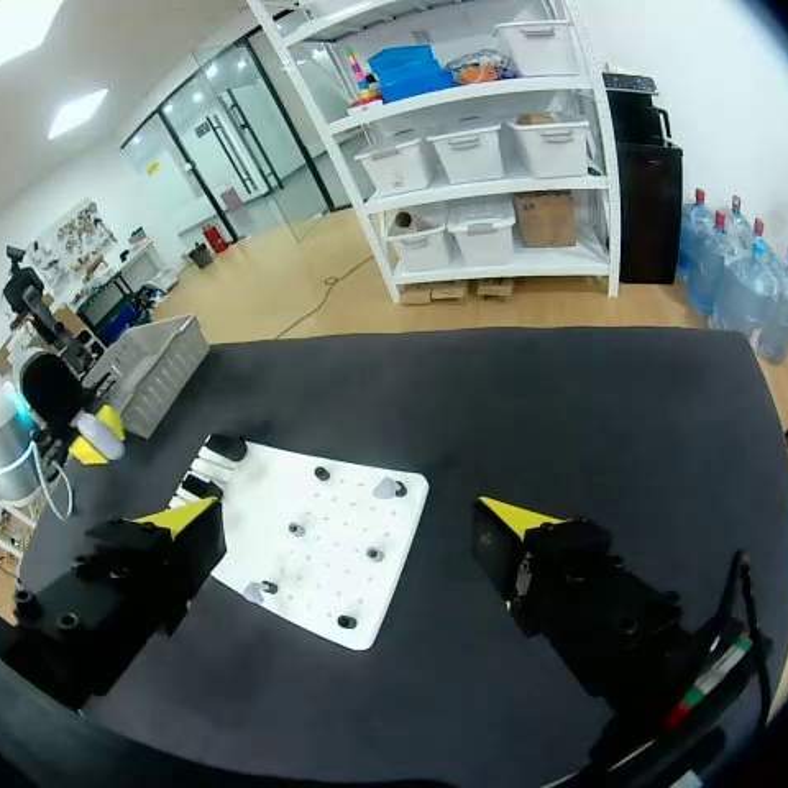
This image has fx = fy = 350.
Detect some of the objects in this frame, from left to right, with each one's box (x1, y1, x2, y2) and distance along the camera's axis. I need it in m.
1. gray plastic basket: [84, 315, 210, 438]; 0.733 m
2. white pegboard: [190, 443, 428, 650]; 0.277 m
3. white storage bin: [355, 128, 433, 192]; 1.250 m
4. white metal shelf: [364, 163, 609, 213]; 1.089 m
5. white storage bin: [386, 207, 453, 273]; 1.539 m
6. white metal shelf: [392, 231, 609, 286]; 1.290 m
7. white storage bin: [427, 117, 504, 184]; 1.085 m
8. white storage bin: [448, 197, 515, 268]; 1.340 m
9. brown cardboard box: [476, 277, 514, 299]; 1.536 m
10. white storage bin: [507, 113, 588, 177]; 0.889 m
11. brown cardboard box: [514, 190, 576, 248]; 1.310 m

